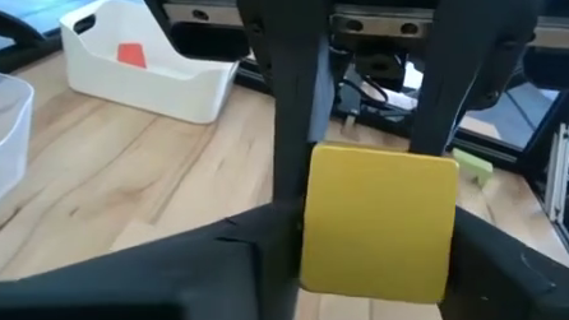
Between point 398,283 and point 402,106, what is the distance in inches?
25.01

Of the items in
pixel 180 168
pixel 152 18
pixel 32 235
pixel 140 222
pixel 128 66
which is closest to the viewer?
pixel 32 235

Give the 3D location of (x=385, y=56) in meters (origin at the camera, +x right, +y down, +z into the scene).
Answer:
(0.041, -0.042, 0.162)

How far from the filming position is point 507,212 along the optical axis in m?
0.543

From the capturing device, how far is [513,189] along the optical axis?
0.601m

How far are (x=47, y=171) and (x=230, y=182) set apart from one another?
6.54 inches

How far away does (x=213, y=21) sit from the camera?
16.3cm

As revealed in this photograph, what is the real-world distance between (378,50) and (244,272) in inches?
4.92

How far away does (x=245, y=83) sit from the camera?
2.111 ft

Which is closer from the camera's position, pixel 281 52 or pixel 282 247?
pixel 282 247

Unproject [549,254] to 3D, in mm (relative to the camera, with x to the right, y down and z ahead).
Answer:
(330, 118, 486)

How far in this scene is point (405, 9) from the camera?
0.140 m

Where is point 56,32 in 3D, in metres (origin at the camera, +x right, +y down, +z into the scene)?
(-0.306, -0.174, 0.584)

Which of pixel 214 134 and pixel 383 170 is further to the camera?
pixel 214 134

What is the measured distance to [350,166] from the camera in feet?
0.285

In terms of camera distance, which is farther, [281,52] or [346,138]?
[346,138]

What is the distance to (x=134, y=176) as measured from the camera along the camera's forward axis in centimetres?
42.1

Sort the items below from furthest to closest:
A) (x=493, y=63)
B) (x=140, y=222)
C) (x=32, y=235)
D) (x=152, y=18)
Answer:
(x=152, y=18), (x=140, y=222), (x=32, y=235), (x=493, y=63)

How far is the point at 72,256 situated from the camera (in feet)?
1.087

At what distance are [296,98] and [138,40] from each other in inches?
21.04

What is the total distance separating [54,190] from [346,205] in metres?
0.362

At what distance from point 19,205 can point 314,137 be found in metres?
0.326

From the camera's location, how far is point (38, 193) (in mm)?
375
